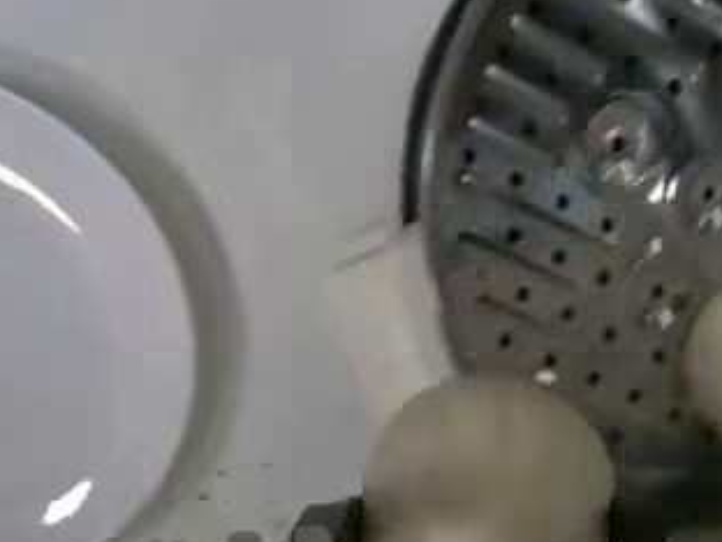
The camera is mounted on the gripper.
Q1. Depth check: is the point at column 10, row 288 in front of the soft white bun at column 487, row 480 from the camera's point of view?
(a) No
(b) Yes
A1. (a) No

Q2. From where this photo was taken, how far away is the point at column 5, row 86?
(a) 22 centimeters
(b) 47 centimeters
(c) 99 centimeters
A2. (b) 47 centimeters

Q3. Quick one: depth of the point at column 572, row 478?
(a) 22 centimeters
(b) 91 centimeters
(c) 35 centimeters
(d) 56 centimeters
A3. (a) 22 centimeters

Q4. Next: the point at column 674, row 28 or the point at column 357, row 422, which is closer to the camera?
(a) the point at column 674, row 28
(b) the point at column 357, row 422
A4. (a) the point at column 674, row 28

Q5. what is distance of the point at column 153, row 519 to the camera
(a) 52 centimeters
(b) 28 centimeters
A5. (a) 52 centimeters

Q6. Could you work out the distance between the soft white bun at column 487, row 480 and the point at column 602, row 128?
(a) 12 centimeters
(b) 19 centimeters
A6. (b) 19 centimeters

